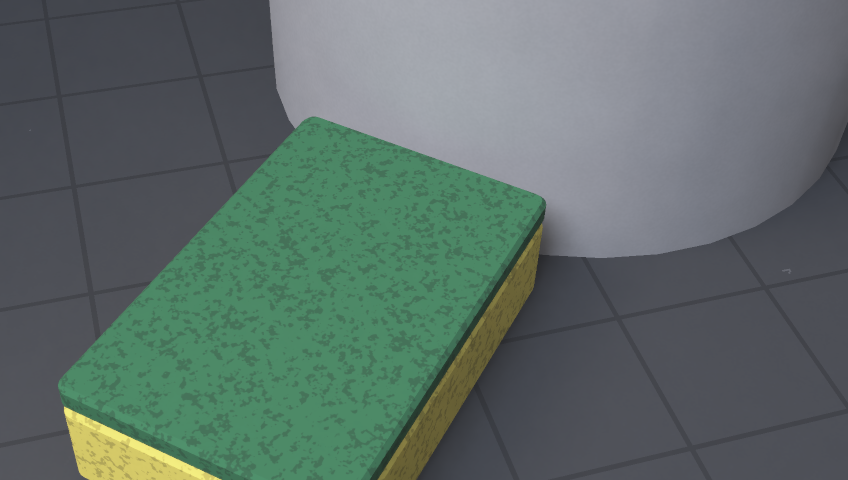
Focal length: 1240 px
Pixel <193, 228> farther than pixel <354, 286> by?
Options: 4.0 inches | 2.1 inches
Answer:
2.1 inches
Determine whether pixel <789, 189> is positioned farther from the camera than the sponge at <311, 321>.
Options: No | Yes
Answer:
Yes
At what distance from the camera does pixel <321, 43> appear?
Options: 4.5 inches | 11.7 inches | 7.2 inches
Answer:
11.7 inches
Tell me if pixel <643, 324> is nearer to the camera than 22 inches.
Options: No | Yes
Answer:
Yes
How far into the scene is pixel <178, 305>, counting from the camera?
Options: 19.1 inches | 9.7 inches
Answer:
9.7 inches
